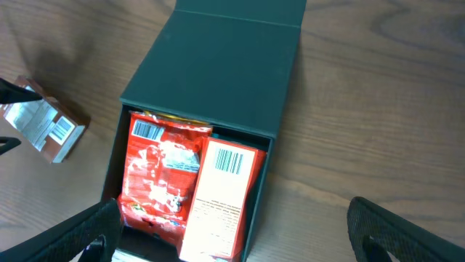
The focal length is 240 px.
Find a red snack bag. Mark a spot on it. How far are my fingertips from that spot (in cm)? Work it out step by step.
Where the fingertips would meet: at (229, 216), depth ≈ 9.5 cm
Red snack bag: at (162, 166), depth ≈ 30.1 cm
Ahead = object depth − fingertip depth = 30.1 − 9.5 = 20.6 cm
Right of the fingertips ≈ -8.6 cm
Down from the fingertips ≈ 1.2 cm
Distance = √(ahead² + right² + down²) = √(20.6² + (-8.6)² + 1.2²) = 22.4 cm
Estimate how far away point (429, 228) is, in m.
0.300
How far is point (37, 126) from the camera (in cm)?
38.1
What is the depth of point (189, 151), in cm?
29.4
